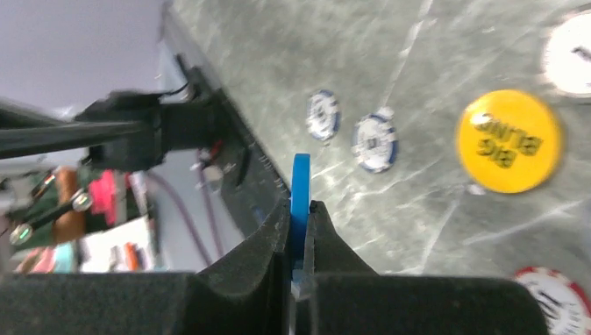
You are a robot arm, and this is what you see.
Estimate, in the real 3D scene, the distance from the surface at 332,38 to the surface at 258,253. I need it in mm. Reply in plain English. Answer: The distance separating the surface at 332,38 and the surface at 258,253 is roughly 233 millimeters.
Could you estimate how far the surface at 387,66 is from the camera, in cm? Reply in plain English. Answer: In this image, the depth of the surface at 387,66 is roughly 24.3 centimeters.
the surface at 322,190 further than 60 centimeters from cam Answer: No.
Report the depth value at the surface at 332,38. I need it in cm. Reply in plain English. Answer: The depth of the surface at 332,38 is 28.7 centimeters.
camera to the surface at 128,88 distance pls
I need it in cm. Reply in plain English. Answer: Looking through the camera, the surface at 128,88 is about 73.1 centimeters away.
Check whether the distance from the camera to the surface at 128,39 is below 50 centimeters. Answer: No.
